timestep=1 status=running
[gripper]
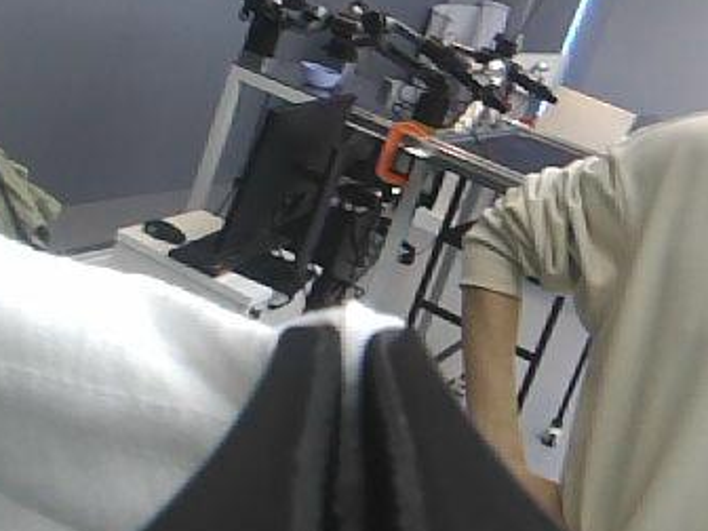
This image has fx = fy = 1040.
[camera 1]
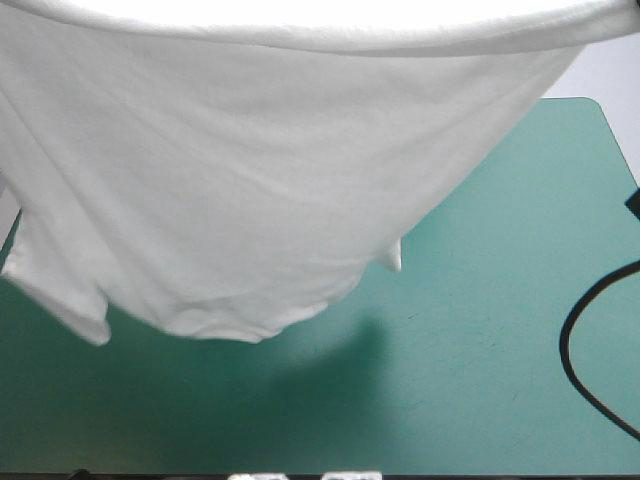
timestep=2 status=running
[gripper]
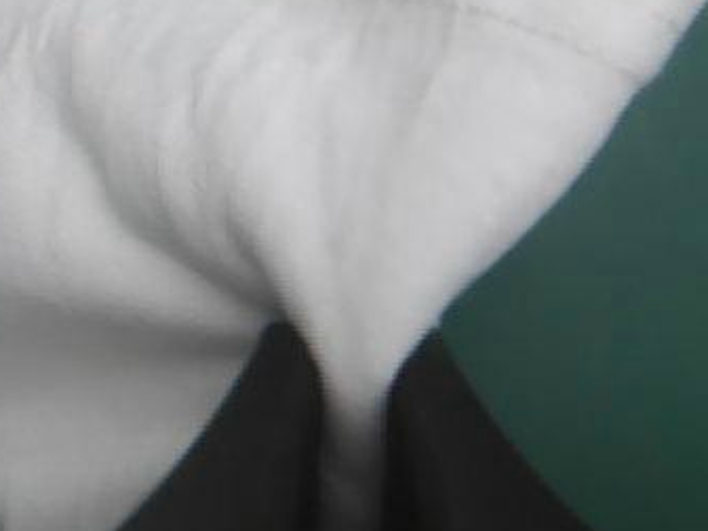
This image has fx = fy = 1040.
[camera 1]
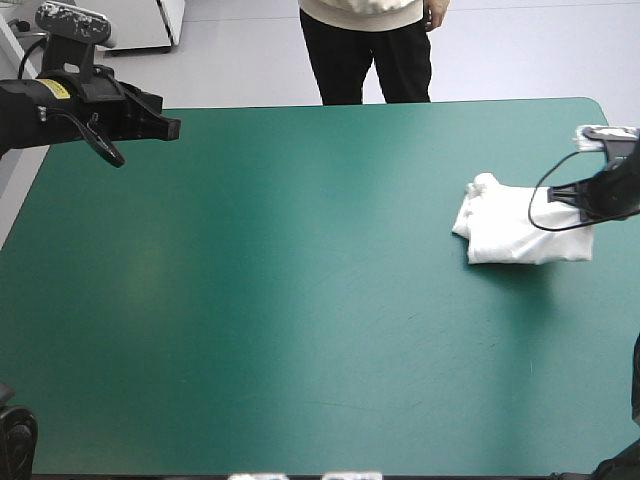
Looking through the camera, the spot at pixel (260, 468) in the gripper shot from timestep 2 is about 0.1m away.
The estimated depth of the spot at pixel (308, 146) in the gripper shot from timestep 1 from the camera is 2.3m.
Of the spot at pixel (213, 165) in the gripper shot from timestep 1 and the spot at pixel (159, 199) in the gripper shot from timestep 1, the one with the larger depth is the spot at pixel (159, 199) in the gripper shot from timestep 1.
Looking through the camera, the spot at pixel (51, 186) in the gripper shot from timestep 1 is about 3.4m away.
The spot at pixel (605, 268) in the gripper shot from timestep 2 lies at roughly 0.2m from the camera.
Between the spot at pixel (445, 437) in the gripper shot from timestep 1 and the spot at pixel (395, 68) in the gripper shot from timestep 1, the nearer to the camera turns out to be the spot at pixel (445, 437) in the gripper shot from timestep 1.
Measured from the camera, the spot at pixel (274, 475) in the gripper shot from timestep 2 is 0.1m away.
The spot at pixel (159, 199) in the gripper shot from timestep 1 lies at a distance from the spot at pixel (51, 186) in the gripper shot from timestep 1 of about 0.5m.
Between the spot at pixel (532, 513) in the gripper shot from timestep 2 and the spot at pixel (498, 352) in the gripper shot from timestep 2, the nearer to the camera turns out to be the spot at pixel (532, 513) in the gripper shot from timestep 2.
